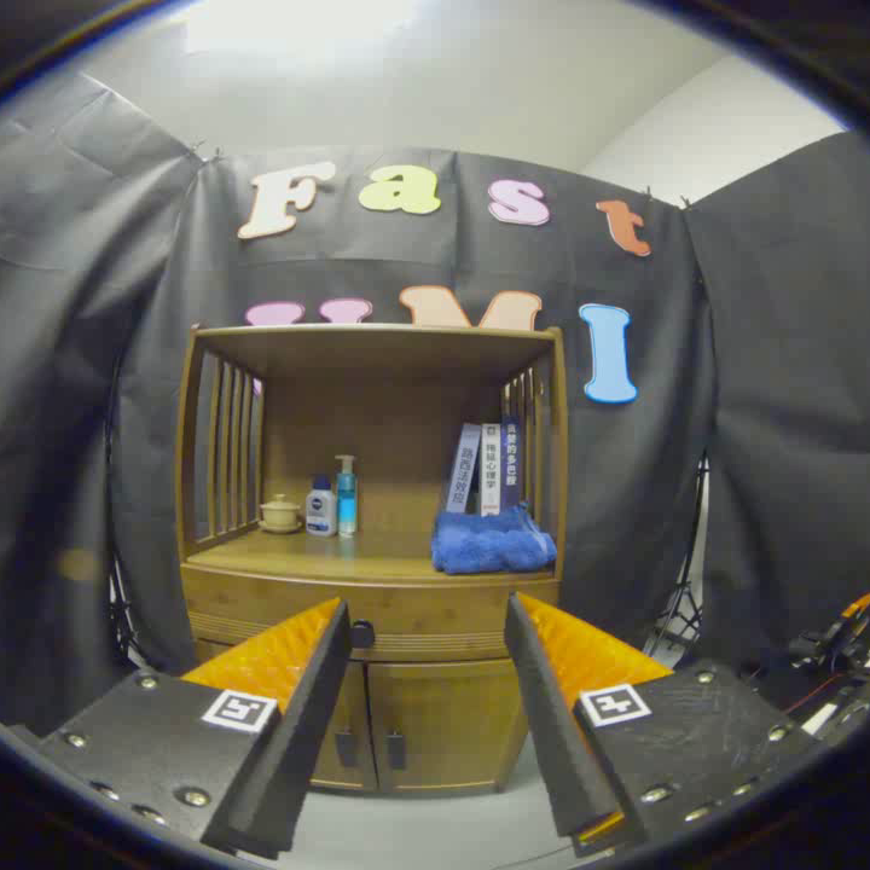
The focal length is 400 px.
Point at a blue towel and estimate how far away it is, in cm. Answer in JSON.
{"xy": [483, 545], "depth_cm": 51.9}
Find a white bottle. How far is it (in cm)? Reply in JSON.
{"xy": [322, 499], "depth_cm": 77.4}
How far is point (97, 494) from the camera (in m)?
0.694
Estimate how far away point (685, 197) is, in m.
1.037
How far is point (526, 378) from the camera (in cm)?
70.0
